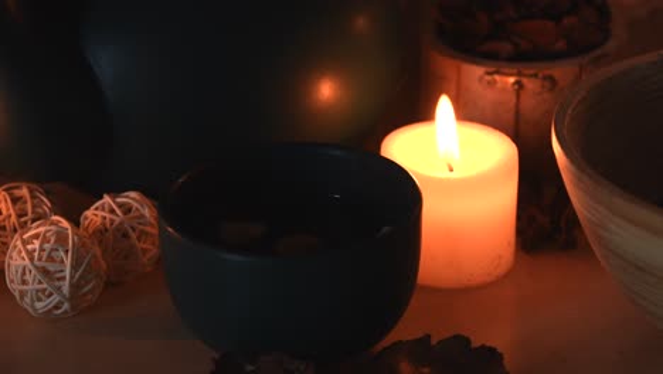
### How long is the bowl rim at (269, 255) physically?
1: 113 millimeters
2: 54 millimeters
3: 491 millimeters
4: 236 millimeters
1

### In this image, is the woven rattan ball at (54, 268) narrower than 100 millimeters?
1: No
2: Yes
2

### gripper aperture needed for the candle flame? A rough figure will do.
10 millimeters

### From where the camera stands, is the bowl rim at (269, 255) or the candle flame closer?
1: the candle flame
2: the bowl rim
2

